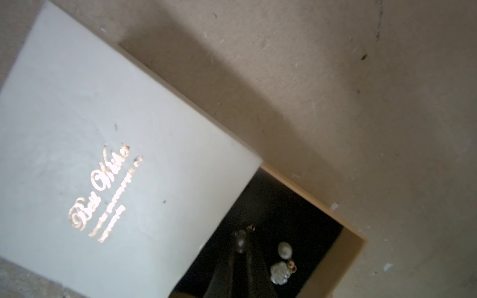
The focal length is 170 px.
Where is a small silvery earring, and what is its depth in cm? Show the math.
Pixel: (282, 269)
Edges: (278, 284), (291, 247)
Apparent span = sqrt((291 - 278)**2 + (284 - 247)**2) = 39 px
Actual span ~ 2.3 cm
Distance from the camera = focal length * actual span / apparent span = 170 * 2.3 / 39 = 10.0 cm
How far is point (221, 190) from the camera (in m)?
0.072
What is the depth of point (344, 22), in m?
0.099
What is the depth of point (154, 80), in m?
0.063
